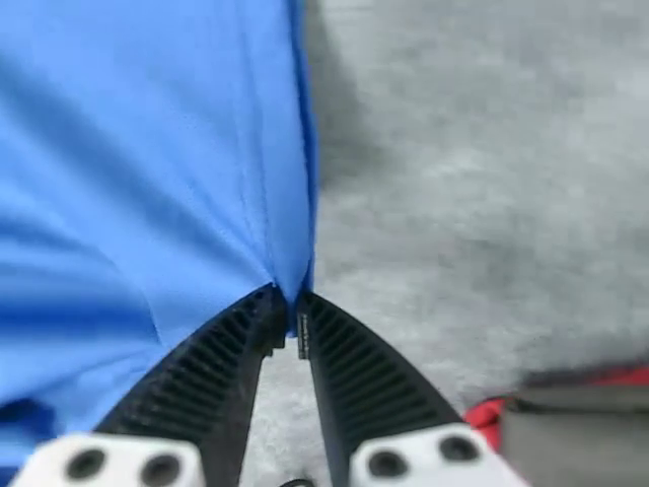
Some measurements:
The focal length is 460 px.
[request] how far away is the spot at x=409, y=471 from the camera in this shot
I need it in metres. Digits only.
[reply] 0.073
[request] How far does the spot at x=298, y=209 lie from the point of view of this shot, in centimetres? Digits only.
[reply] 14.4
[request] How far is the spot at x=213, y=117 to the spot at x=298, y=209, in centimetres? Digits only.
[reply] 3.8
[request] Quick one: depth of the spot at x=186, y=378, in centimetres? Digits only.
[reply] 9.4
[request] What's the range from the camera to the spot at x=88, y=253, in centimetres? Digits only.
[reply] 16.4
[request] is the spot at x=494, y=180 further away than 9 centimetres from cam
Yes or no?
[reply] Yes.
